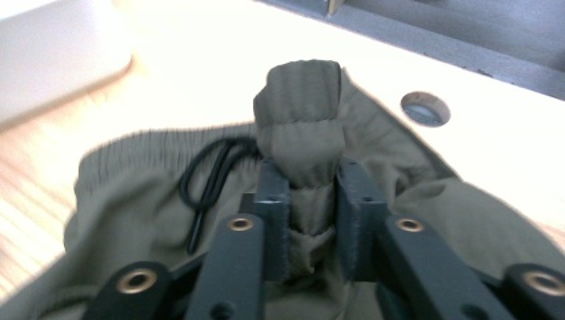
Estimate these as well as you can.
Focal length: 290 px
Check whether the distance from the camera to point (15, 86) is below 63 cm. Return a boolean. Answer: True
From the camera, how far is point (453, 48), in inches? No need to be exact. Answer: Roughly 52 in.
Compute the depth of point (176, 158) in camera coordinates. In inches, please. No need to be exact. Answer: Roughly 9 in.
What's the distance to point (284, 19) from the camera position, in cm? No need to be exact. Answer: Roughly 38 cm.
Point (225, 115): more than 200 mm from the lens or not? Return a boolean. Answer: True
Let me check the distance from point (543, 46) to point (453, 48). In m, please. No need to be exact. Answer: Roughly 0.42 m.
